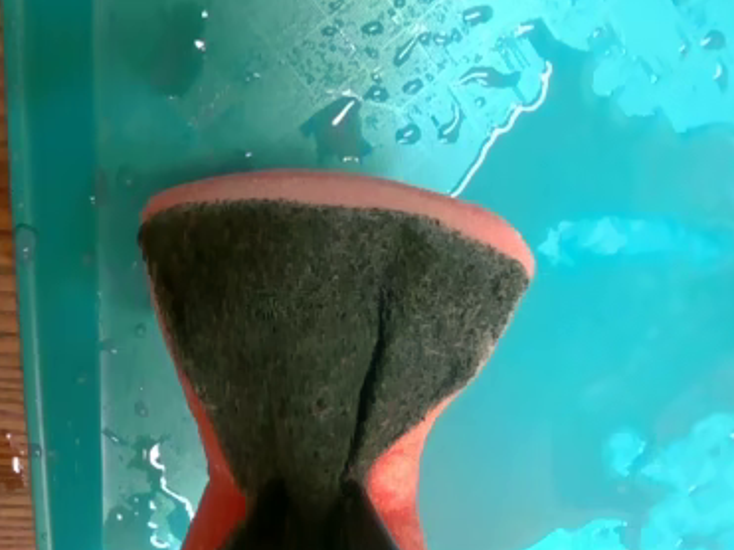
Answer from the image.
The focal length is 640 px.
The estimated depth of the point at column 576, row 525 from the camera is 20 centimetres.
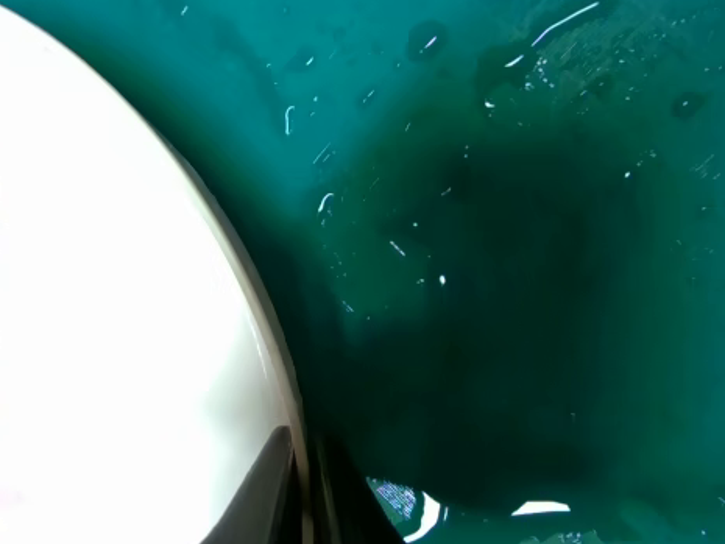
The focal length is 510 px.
The estimated depth of the point at column 45, row 377 from the camera is 11 centimetres.
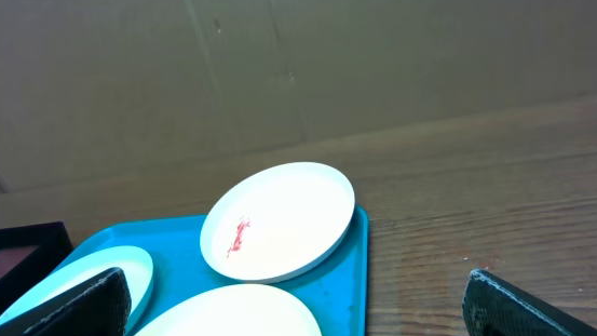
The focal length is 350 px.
The estimated depth of the point at column 171, row 39 from the camera is 62 centimetres.
